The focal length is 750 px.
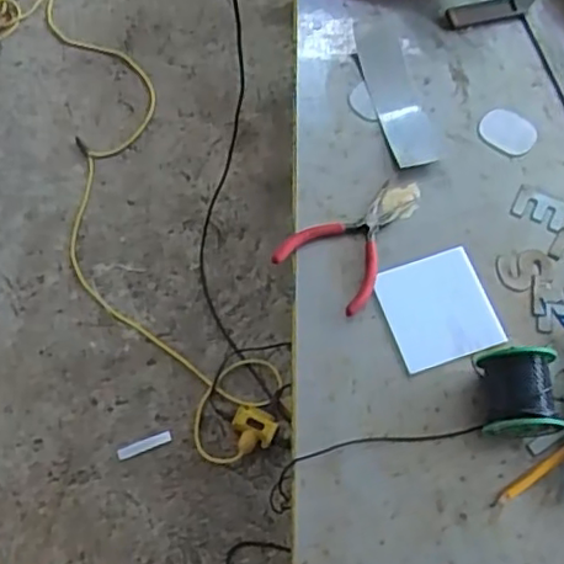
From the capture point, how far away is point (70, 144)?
5.478 ft

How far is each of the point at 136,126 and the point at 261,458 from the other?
79.6 cm

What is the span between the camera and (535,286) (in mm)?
735

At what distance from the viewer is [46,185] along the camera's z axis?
163.6 centimetres

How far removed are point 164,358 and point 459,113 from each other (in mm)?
858

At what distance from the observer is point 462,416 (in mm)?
682

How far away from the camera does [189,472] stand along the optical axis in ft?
4.568

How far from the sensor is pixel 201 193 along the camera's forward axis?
1.633 metres

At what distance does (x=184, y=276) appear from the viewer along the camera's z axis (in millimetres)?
1552

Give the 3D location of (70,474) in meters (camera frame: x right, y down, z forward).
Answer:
(-0.388, 0.355, 1.387)

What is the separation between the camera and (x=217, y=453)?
1.397 meters

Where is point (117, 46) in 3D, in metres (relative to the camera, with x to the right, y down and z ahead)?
(-0.384, -0.551, 1.761)

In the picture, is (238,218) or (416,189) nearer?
(416,189)

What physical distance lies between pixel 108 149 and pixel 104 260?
264 mm

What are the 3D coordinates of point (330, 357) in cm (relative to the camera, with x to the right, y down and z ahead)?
(4.6, 7.2, 70.7)

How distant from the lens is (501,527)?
646 millimetres

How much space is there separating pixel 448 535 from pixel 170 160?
1198mm

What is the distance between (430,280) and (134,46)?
1.242 meters

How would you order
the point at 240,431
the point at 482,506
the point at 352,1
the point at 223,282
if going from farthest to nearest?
the point at 223,282 → the point at 240,431 → the point at 352,1 → the point at 482,506

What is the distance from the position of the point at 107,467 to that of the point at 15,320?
35.6 cm

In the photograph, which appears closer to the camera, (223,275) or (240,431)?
(240,431)

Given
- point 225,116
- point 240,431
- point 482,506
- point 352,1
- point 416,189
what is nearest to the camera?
point 482,506

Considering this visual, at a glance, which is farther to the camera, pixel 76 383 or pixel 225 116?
pixel 225 116
